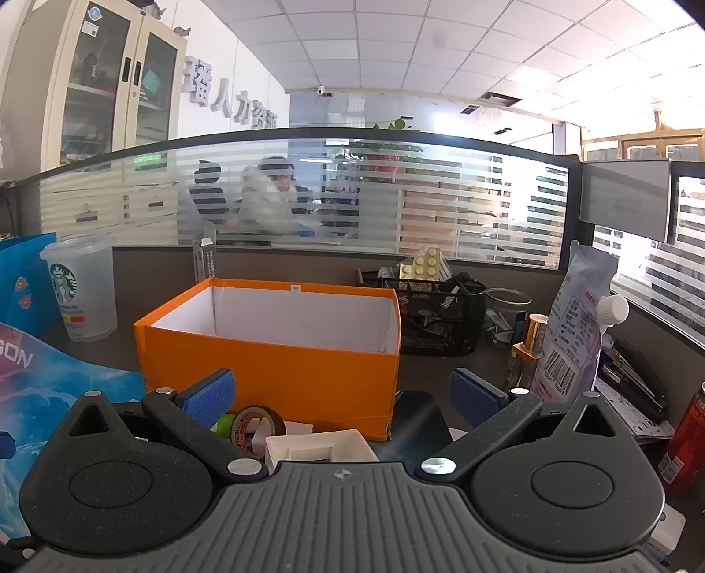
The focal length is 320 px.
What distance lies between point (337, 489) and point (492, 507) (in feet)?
0.089

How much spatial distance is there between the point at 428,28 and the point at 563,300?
318.2 cm

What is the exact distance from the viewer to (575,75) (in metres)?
2.302

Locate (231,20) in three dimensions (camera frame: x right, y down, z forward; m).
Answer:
(-0.978, -2.447, 2.067)

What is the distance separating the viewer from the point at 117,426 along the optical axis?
6.2cm

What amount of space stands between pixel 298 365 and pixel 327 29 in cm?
335.0

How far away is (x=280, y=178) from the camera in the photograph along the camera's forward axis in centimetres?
54.5

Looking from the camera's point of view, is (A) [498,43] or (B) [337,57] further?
(B) [337,57]

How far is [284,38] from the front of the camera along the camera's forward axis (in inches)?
100.99

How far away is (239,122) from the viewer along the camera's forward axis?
293.7 cm

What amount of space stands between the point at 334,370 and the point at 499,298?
14.99 inches

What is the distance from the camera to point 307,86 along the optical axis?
4166 mm

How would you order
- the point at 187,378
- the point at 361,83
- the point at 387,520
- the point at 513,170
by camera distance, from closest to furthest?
1. the point at 387,520
2. the point at 187,378
3. the point at 513,170
4. the point at 361,83

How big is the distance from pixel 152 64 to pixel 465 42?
9.323ft

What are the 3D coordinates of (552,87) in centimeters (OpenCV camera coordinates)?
(263.4, -254.6, 284.3)

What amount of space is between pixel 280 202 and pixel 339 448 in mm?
427

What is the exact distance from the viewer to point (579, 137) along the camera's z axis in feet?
12.532

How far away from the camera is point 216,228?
0.529 m

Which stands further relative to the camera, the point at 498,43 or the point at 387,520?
the point at 498,43

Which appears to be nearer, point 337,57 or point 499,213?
point 499,213

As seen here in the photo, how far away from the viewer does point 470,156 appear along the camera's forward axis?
1.635 ft

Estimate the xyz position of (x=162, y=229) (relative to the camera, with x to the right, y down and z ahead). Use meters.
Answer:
(-0.363, -0.130, 0.596)

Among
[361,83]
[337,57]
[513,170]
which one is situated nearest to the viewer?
[513,170]
